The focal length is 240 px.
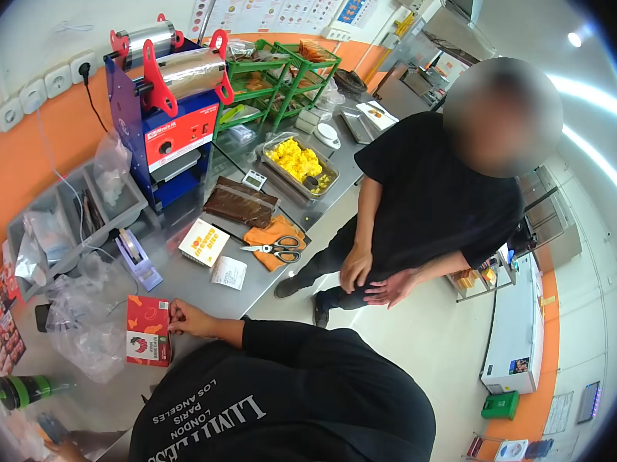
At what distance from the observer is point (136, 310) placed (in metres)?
0.43

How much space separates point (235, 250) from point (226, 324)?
0.819ft

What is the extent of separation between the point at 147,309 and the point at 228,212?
1.246 feet

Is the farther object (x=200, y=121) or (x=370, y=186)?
(x=370, y=186)

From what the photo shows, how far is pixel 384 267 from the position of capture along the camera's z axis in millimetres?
754

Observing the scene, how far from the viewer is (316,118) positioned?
3.552 feet

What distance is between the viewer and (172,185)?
59.5cm

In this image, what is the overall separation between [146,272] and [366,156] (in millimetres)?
736

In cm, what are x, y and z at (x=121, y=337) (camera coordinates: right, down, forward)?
(-44.2, 25.8, 39.0)

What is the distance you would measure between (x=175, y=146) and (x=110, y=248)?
0.38 m

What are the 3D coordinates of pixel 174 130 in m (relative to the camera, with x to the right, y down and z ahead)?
(-0.285, -0.220, 0.416)

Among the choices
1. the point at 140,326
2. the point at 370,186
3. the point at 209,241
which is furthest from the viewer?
the point at 370,186

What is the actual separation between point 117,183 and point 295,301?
129.8 centimetres

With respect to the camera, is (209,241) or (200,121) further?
(209,241)

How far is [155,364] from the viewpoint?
0.40 m

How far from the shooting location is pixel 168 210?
672 mm

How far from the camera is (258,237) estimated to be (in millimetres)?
723

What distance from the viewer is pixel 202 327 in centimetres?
48.3

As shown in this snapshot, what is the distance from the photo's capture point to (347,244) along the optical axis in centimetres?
102.2

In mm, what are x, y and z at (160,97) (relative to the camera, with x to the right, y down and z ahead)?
(-244, -230, 294)

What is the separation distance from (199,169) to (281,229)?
32.8cm

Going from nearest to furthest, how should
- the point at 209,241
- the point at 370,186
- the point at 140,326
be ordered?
the point at 140,326 → the point at 209,241 → the point at 370,186
